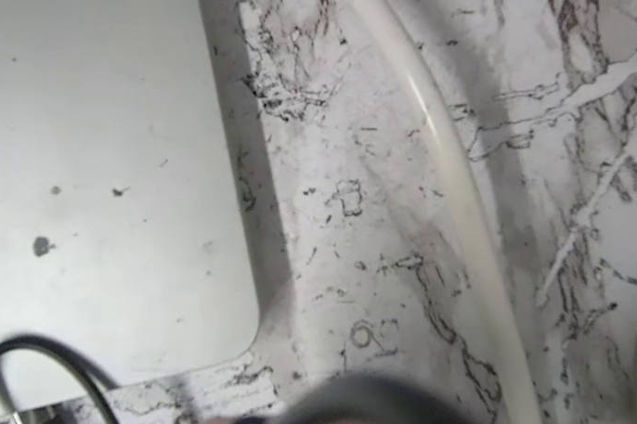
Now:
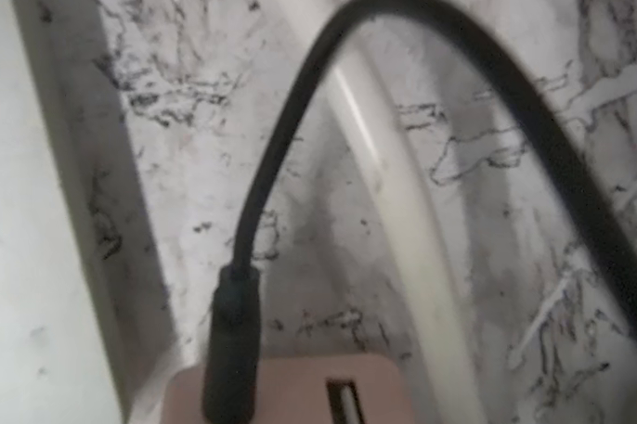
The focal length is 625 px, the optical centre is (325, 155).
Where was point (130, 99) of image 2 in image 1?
[263, 103]
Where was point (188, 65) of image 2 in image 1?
[301, 80]
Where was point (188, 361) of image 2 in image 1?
[299, 291]
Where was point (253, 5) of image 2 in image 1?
[342, 41]
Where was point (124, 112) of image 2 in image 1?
[260, 112]
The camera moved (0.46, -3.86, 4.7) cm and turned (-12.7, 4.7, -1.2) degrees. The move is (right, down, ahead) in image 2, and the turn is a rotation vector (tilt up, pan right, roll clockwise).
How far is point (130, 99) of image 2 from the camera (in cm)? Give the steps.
Match in image 1: (263, 103)
Lens distortion: small
With the camera's turn undone = (263, 103) rotated by (12.7, -4.7, 1.2) degrees = (209, -45)
Parallax in y = -45 - 99 = -144 px
Pixels from centre = -45 - 155 = -200 px
Depth = (focal length * move down - pixels from centre * move ahead) / parallax = (625 * (-3.86) - (-200) * 4.7) / (-144) = (-2412.5 - (-940)) / (-144) = -1472.5 / (-144) = 10.2 cm
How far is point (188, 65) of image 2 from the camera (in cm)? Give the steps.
Match in image 1: (301, 80)
Lens distortion: small
With the camera's turn undone = (301, 80) rotated by (12.7, -4.7, 1.2) degrees = (250, -69)
Parallax in y = -69 - 65 = -134 px
Pixels from centre = -69 - 155 = -224 px
Depth = (focal length * move down - pixels from centre * move ahead) / parallax = (625 * (-3.86) - (-224) * 4.7) / (-134) = (-2412.5 - (-1052.8)) / (-134) = -1359.7 / (-134) = 10.1 cm
